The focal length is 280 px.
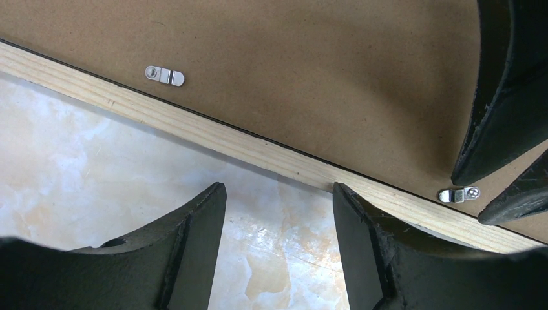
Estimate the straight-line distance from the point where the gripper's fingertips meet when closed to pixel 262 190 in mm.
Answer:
27

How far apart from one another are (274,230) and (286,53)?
10.6cm

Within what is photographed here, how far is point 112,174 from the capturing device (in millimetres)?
174

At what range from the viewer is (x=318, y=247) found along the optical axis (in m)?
0.179

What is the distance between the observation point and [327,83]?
15.3 centimetres

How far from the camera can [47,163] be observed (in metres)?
0.173

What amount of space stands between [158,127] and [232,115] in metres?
0.040

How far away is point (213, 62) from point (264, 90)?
0.103 feet

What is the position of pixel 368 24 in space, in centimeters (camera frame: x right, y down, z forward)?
(4.8, -6.9, 14.7)

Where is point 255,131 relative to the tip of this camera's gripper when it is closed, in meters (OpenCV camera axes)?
(-0.013, -0.033, 0.009)

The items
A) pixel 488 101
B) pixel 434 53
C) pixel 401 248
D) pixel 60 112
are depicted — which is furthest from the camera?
pixel 60 112

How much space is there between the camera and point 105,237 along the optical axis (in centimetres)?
18.0

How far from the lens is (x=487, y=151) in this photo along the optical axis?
127mm

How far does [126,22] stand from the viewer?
0.150 m

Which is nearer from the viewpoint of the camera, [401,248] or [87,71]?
[401,248]

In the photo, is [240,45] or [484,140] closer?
[484,140]

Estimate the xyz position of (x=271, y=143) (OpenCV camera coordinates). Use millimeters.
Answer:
(-4, -6, 149)

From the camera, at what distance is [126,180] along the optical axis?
0.174 meters

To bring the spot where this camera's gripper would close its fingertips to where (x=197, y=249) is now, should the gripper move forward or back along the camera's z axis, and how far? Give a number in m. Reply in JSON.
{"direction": "back", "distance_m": 0.051}

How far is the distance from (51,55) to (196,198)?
0.122 m

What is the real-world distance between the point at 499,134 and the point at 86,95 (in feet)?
0.655

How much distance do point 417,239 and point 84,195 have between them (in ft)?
0.623

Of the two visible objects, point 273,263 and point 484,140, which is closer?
point 484,140

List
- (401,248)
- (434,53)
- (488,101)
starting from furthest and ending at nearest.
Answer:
(434,53) → (488,101) → (401,248)

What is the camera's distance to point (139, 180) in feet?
0.571

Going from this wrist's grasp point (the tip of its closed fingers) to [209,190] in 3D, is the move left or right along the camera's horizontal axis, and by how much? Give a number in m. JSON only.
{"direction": "left", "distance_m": 0.033}

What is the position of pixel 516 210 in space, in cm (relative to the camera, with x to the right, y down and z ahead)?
(9.7, 2.3, 11.3)
